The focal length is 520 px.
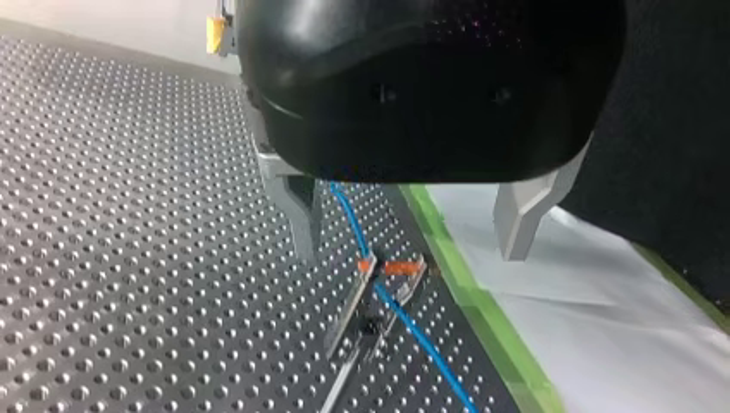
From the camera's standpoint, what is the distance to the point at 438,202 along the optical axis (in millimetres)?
685

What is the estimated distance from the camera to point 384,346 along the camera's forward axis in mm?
251

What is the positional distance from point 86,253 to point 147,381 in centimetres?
12.5

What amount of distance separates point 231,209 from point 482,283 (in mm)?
271

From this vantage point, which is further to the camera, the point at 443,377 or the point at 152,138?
the point at 152,138

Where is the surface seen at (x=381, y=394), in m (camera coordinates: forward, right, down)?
(0.381, 0.008, 0.125)

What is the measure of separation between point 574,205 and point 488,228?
0.27 m

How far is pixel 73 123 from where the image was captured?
53.2cm

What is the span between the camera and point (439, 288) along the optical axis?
0.52m

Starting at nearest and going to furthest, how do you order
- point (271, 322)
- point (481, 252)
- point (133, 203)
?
point (271, 322)
point (133, 203)
point (481, 252)

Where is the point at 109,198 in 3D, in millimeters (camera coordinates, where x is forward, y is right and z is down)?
(456, -227, -21)

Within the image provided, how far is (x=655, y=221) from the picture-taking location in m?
0.81

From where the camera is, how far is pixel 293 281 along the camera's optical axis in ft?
1.48

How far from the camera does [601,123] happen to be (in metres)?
0.81

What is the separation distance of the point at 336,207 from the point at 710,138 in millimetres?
548

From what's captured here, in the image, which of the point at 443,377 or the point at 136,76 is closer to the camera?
the point at 443,377

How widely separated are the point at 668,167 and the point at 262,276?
640 millimetres

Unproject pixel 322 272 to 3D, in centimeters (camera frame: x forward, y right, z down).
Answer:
(47.4, -4.4, 4.5)

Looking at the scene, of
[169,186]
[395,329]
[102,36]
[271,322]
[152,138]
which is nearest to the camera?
[395,329]

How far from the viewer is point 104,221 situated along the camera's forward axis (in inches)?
16.85

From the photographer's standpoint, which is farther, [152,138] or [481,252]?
[481,252]

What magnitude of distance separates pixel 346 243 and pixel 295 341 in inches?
6.05

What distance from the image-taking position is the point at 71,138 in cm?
50.8
